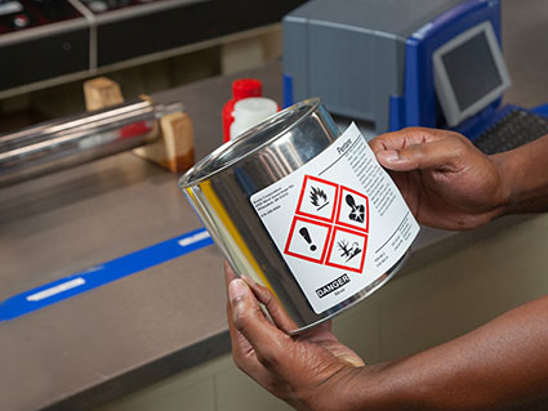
<question>the metal can at [290, 213] or the black keyboard at [515, 132] nearer to camera</question>
<answer>metal can</answer>
<question>I'd like to know the width of the metal can at [290, 213]. Report lengths in cm.</question>
<answer>17</answer>
<question>how far between the computer monitor at [469, 72] and the black keyboard at [515, 132]
Report lengths in cm.</question>
<answer>12</answer>
<question>Set the gripper width for the computer monitor: how wide is it in cm?</question>
<answer>17</answer>
<question>Of the can lid and the computer monitor, which one is farther from the camera?</question>
<answer>computer monitor</answer>
